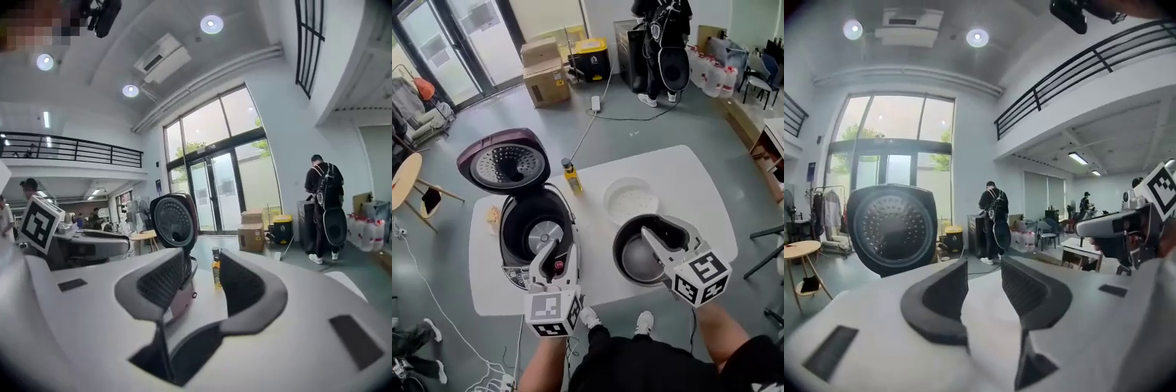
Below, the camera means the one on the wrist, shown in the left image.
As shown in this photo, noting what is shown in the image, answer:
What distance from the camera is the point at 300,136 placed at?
1.752 m

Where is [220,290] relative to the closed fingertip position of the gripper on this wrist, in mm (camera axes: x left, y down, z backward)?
(-107, 383, -327)

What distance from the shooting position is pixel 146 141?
468.9cm

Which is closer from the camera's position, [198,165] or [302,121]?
[302,121]

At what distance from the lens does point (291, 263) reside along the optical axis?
1244 millimetres

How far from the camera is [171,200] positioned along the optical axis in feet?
1.625

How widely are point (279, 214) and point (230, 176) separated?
1609mm

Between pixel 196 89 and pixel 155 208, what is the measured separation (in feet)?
13.949

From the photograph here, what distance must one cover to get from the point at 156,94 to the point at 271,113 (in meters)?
4.114

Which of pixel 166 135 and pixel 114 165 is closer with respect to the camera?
pixel 114 165

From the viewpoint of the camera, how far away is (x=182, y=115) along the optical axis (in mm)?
3871

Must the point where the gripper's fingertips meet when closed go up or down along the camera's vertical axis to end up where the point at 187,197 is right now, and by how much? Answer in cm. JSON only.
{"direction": "up", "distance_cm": 4.3}

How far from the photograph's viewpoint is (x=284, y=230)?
182.8 centimetres

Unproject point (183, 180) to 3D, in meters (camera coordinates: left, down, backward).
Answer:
(0.443, -0.520, -3.988)

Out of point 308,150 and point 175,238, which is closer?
point 175,238

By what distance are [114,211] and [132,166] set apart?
142.25 inches

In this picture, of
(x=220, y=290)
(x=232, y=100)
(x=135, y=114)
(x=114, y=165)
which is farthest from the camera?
(x=135, y=114)

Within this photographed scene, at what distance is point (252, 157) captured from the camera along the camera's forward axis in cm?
268.4

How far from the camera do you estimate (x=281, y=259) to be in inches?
56.49

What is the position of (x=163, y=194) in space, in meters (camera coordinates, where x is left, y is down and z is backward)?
(1.184, -0.040, -4.134)

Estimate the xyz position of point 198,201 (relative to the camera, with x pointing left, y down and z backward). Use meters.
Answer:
(-0.084, 0.160, -3.684)

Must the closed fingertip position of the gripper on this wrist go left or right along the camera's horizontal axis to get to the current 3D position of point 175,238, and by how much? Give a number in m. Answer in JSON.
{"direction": "left", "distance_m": 0.101}

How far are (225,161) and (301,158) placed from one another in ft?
6.255

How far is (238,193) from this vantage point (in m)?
2.943

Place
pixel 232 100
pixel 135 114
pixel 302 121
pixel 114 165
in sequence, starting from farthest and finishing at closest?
pixel 135 114 > pixel 114 165 > pixel 232 100 > pixel 302 121

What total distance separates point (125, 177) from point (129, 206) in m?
1.380

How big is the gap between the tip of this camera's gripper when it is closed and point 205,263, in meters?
2.273
